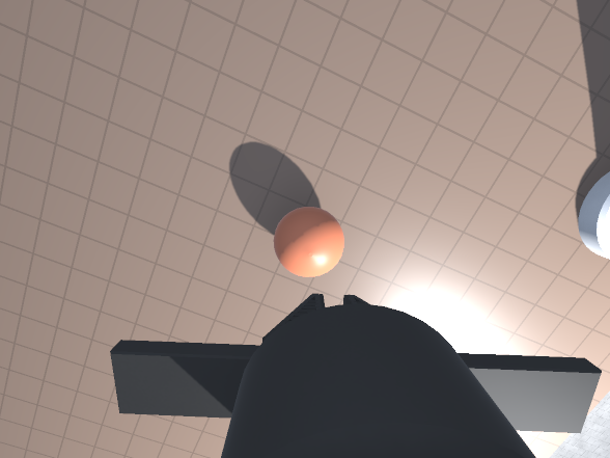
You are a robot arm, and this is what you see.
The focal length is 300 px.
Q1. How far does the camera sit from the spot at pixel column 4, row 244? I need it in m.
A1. About 0.261 m.

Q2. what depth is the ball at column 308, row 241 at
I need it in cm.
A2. About 21.3 cm.

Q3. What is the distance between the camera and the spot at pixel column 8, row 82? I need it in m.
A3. About 0.224 m.

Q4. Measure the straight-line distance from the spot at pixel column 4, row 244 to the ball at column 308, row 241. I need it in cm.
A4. About 27.9 cm.

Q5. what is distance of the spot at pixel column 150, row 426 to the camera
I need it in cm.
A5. About 32.7 cm.

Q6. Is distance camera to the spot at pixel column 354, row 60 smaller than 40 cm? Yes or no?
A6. Yes.

